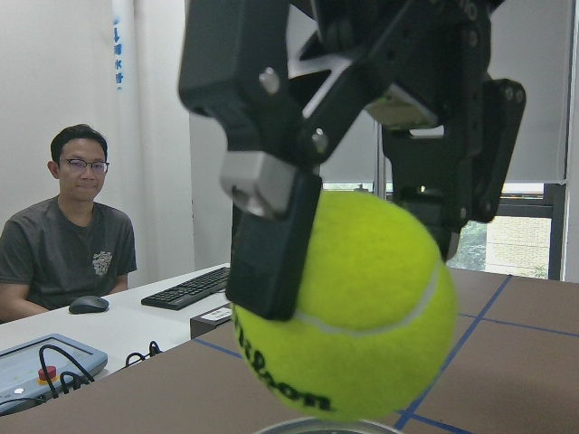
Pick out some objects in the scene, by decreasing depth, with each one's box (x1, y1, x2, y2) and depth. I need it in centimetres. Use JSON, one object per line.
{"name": "black keyboard", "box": [141, 267, 230, 310], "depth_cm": 134.1}
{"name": "black computer mouse", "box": [69, 296, 109, 314], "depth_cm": 118.3}
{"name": "black box", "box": [190, 303, 232, 339], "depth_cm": 93.0}

